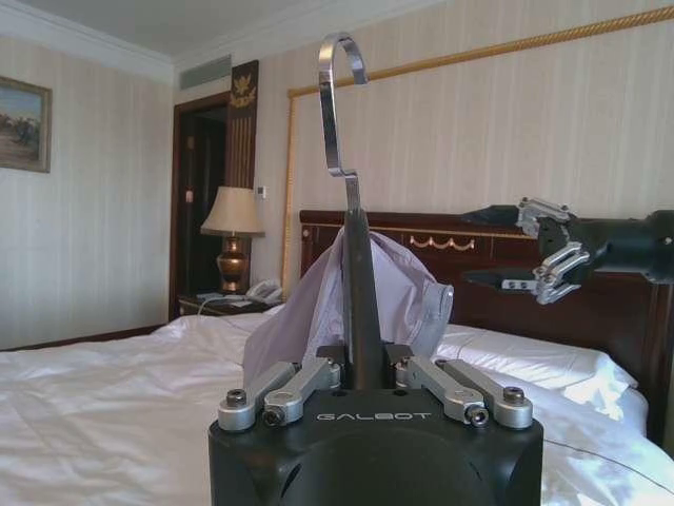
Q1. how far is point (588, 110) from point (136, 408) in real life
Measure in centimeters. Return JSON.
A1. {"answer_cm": 199}

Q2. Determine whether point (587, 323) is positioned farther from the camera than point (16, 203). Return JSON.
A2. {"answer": false}

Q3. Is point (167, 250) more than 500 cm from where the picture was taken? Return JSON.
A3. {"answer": false}

